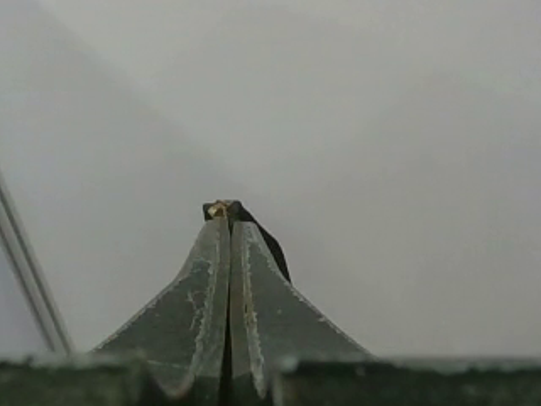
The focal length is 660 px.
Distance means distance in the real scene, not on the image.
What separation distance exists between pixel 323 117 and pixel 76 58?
0.32m

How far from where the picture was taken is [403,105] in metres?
0.69

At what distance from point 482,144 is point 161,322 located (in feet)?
2.09

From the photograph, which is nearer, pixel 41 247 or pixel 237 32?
pixel 237 32

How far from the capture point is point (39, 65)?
0.83m

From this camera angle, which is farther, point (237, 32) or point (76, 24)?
point (76, 24)

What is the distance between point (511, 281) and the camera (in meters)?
0.74

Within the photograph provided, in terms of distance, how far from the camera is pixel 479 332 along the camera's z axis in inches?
31.09

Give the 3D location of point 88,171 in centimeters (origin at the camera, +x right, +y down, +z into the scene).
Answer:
(-24.8, -4.3, 89.2)

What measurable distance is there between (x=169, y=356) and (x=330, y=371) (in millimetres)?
47

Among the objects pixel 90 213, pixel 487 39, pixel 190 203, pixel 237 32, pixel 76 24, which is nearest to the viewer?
pixel 487 39

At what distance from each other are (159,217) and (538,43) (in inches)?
20.03

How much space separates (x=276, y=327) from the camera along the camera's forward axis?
0.09 meters

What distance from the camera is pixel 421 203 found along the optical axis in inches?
29.02

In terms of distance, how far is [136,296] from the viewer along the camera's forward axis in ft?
3.20

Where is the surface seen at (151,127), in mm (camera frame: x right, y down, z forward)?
(-150, -95, 819)

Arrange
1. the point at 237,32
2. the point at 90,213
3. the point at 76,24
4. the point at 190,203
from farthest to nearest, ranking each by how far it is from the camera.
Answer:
the point at 90,213, the point at 190,203, the point at 76,24, the point at 237,32

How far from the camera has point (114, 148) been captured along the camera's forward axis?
85.6cm

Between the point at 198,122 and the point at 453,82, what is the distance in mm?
300

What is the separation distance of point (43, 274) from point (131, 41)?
1.452 feet

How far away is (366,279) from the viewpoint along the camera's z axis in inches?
31.99

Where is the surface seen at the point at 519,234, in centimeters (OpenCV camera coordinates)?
(26.3, 3.2, 71.3)
